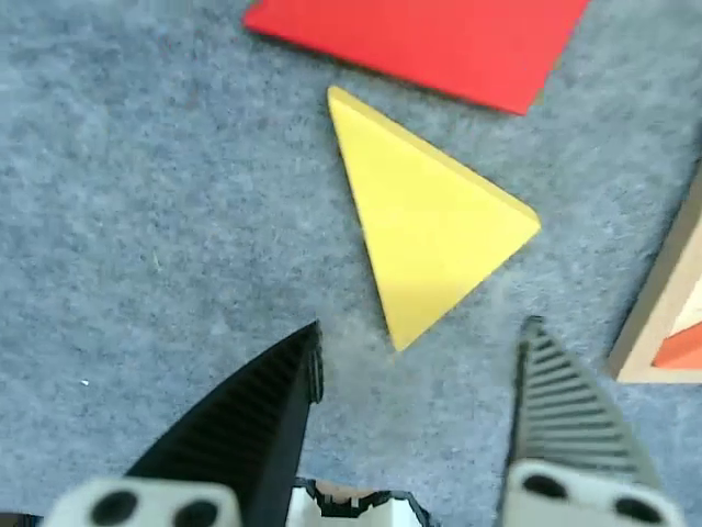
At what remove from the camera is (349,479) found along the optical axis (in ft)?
0.815

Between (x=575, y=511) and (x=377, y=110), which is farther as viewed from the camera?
(x=377, y=110)

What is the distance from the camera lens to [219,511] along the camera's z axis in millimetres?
72

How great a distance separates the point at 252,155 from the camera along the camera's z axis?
5.16 inches

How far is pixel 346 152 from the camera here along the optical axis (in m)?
0.122

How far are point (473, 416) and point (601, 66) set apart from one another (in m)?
0.143

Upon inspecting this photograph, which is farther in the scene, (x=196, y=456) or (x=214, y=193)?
(x=214, y=193)

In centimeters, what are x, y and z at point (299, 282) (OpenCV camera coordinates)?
(-1.6, 0.6, 16.0)

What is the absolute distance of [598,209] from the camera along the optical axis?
13.8 centimetres

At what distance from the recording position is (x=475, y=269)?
143mm

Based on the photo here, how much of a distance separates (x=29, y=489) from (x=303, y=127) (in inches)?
10.59

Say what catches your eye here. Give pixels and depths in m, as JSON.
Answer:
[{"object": "yellow triangle", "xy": [433, 225], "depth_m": 0.134}, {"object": "red triangle", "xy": [439, 37], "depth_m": 0.104}]

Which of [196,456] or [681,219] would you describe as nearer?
[196,456]

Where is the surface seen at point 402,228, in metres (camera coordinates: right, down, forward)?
(0.014, -0.010, 0.136)

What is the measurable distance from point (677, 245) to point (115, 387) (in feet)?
0.672

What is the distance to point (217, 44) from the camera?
114mm

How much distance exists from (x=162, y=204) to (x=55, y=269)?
0.049m

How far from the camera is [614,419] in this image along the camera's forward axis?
86 millimetres
